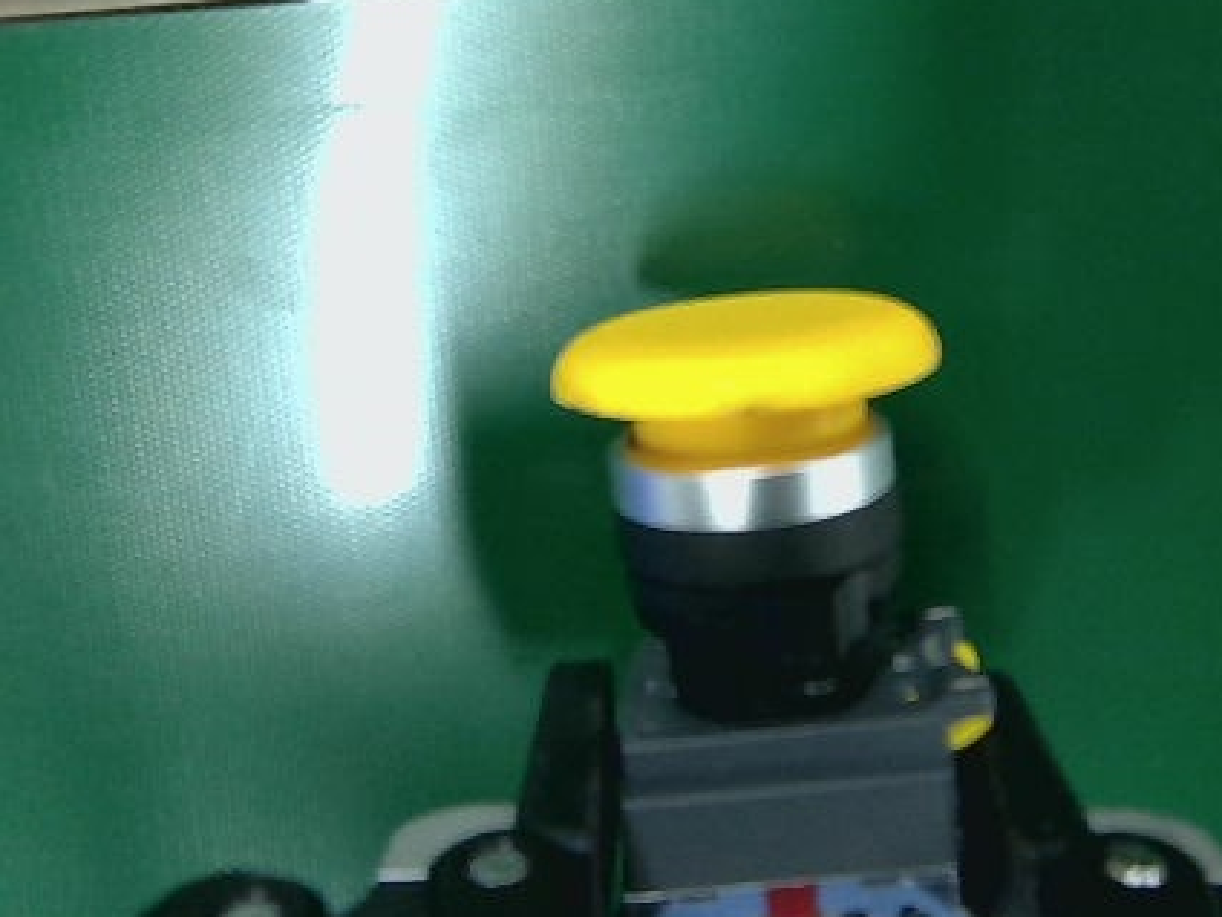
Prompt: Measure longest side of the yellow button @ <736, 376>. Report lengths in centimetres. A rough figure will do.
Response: about 4cm

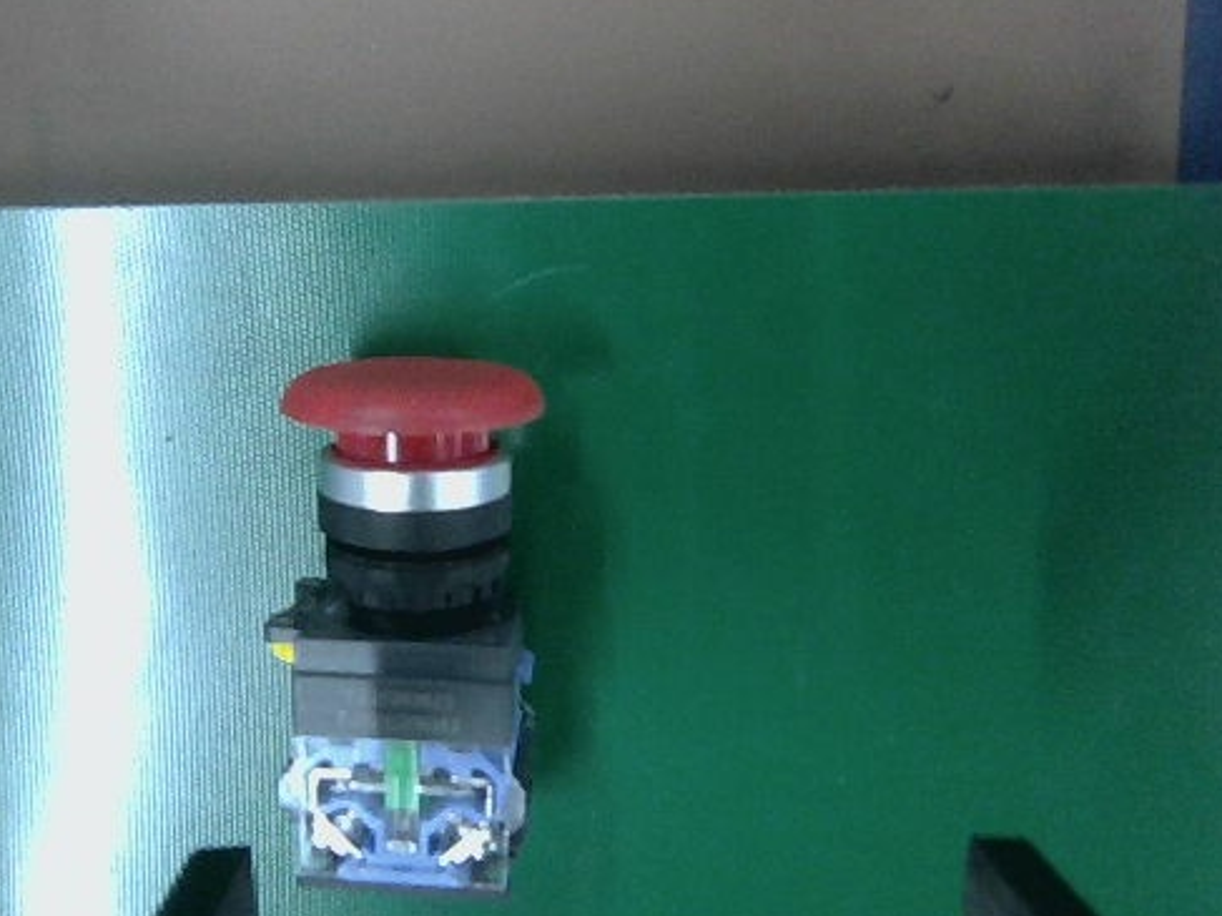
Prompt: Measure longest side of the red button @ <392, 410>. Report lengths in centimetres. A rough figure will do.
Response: about 4cm

